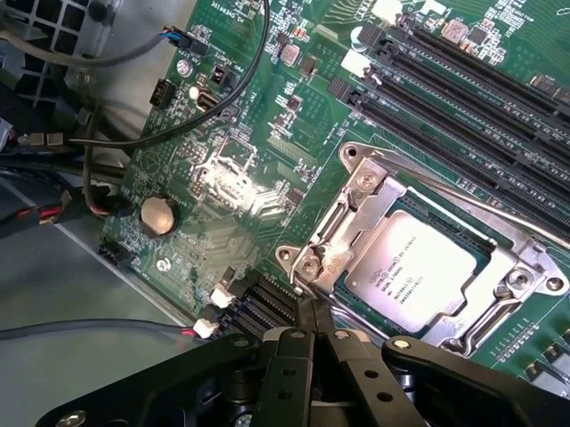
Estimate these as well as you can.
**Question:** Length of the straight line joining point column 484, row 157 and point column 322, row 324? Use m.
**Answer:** 0.088 metres

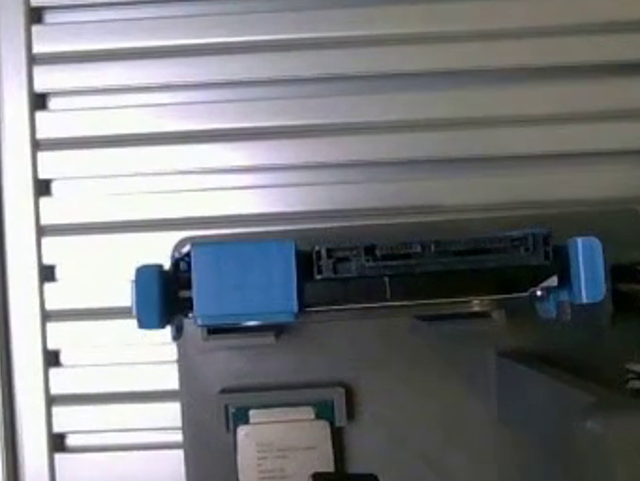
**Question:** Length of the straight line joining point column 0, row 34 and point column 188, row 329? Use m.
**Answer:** 0.163 metres

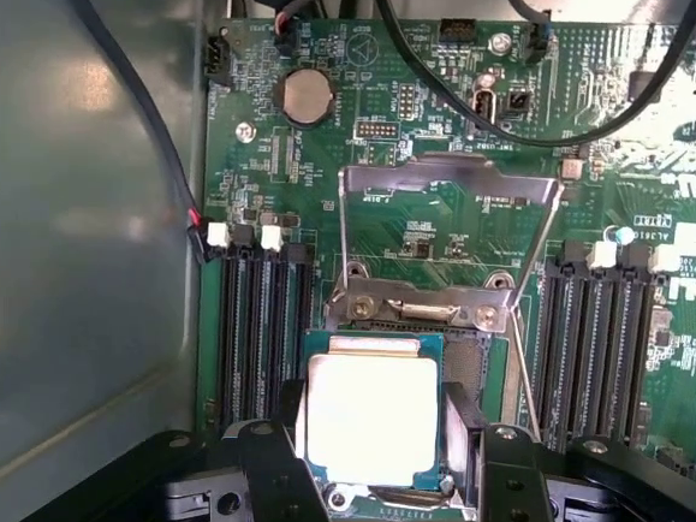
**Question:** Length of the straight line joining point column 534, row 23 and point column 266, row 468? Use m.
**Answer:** 0.158 metres

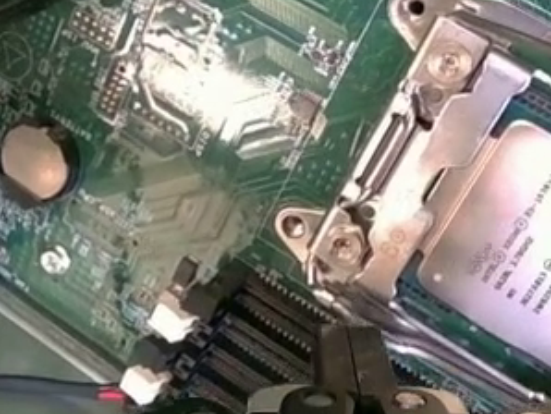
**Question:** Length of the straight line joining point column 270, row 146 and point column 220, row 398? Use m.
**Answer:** 0.067 metres

